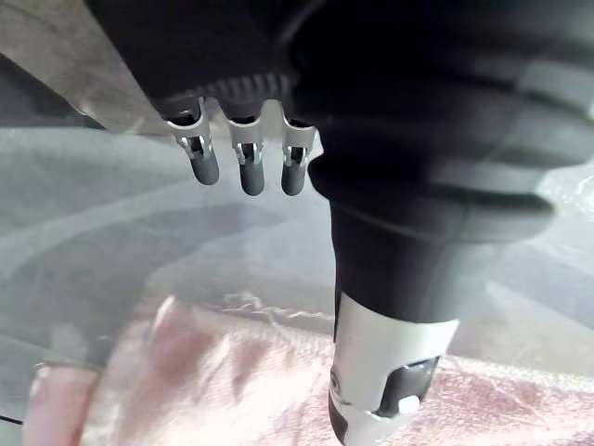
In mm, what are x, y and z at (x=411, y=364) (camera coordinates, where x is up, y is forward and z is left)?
(-34, 73, -27)

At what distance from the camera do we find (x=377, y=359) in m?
0.075

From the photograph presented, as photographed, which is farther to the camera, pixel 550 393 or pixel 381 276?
pixel 550 393

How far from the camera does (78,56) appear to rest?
134 millimetres

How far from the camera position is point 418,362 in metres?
0.073

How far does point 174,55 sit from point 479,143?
0.074 metres

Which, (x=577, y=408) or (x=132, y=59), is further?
(x=577, y=408)

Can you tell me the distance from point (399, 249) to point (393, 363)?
0.115 ft

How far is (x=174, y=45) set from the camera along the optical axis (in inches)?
2.74

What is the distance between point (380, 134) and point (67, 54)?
168 mm

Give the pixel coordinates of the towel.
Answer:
[214,389]

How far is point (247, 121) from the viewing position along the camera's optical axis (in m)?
0.135

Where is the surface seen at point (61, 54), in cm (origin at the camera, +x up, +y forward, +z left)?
(8.6, 13.3, 11.8)

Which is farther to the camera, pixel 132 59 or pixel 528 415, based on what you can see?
pixel 528 415

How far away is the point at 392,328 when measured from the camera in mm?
68

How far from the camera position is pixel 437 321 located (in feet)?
0.214

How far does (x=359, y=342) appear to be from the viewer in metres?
0.076

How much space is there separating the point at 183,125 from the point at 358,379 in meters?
0.127
